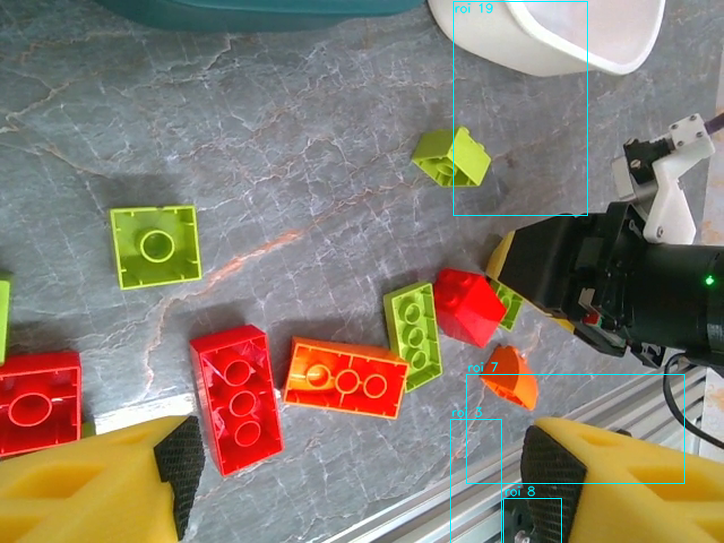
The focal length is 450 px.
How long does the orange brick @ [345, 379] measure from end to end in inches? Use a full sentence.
Physically, the orange brick @ [345, 379] is about 2.6 in in length.
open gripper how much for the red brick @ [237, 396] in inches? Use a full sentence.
Side to side, the width of the red brick @ [237, 396] is about 1.4 in.
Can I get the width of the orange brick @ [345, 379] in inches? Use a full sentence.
To grasp the orange brick @ [345, 379], the gripper must open about 1.4 in.
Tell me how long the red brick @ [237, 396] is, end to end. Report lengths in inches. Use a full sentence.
From one end to the other, the red brick @ [237, 396] is roughly 2.6 in.
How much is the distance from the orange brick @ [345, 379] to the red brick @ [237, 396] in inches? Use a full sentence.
The direct distance between the orange brick @ [345, 379] and the red brick @ [237, 396] works out to 2.3 in.
